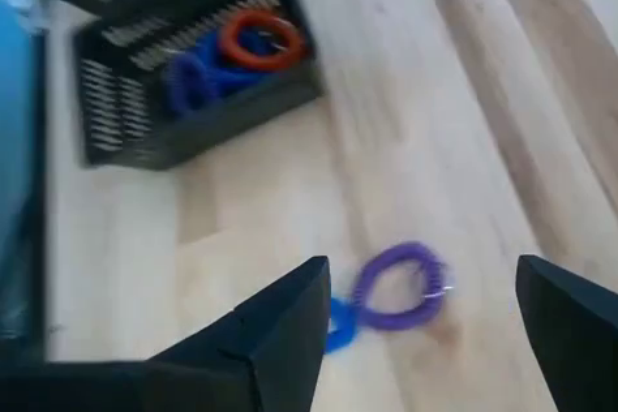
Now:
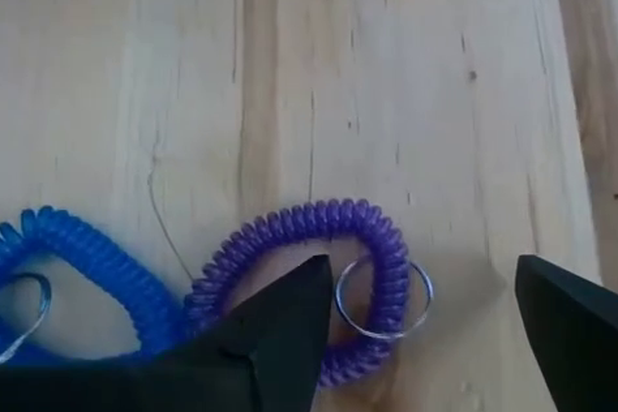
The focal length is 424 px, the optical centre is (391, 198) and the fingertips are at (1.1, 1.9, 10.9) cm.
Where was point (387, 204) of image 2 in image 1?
[425, 239]
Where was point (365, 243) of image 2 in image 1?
[419, 258]
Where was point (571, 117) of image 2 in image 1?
[503, 171]
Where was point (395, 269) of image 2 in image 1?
[435, 267]
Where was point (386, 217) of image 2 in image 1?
[425, 245]
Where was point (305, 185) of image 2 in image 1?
[385, 239]
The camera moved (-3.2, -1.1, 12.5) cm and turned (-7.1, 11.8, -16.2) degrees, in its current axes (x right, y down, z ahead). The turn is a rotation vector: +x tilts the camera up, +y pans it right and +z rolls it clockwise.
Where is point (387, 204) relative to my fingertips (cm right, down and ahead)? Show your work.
In image 1: (425, 239)
Lens distortion: small
Without the rotation = (425, 239) rotated by (7.1, -11.8, 16.2) degrees = (333, 182)
Disparity in x = 333 - 387 = -54 px
Pixels from centre = 333 - 391 = -58 px
Depth = (focal length × move right - pixels from centre × move ahead) / disparity = (424 × (-3.2) - (-58) × 12.5) / (-54) = (-1356.8 - (-725)) / (-54) = -631.8 / (-54) = 11.7 cm
Right of the camera = (x - centre x) × depth / focal length = (387 - 391) × 11.7 / 424 = -0.1 cm
Down from the camera = (y - centre y) × depth / focal length = (204 - 198) × 11.7 / 424 = 0.2 cm
From the fingertips = (right, down, depth) - fingertips = (-0.1, 0.2, 11.7) - (1.1, 1.9, 10.9) = (-1.2, -1.7, 0.8) cm
Would closing now pinch that exact spot? maybe
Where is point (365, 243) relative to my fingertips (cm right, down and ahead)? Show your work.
In image 1: (419, 258)
Lens distortion: small
Without the rotation = (419, 258) rotated by (7.1, -11.8, 16.2) degrees = (322, 199)
Disparity in y = 199 - 243 = -44 px
Pixels from centre = 199 - 198 = 1 px
Depth = (focal length × move down - pixels from centre × move ahead) / disparity = (424 × (-1.1) - 1 × 12.5) / (-44) = (-466.4 - 12.5) / (-44) = -478.9 / (-44) = 10.9 cm
Right of the camera = (x - centre x) × depth / focal length = (365 - 391) × 10.9 / 424 = -0.7 cm
Down from the camera = (y - centre y) × depth / focal length = (243 - 198) × 10.9 / 424 = 1.2 cm
From the fingertips = (right, down, depth) - fingertips = (-0.7, 1.2, 10.9) - (1.1, 1.9, 10.9) = (-1.8, -0.7, 0.0) cm
Would closing now pinch that exact spot? yes
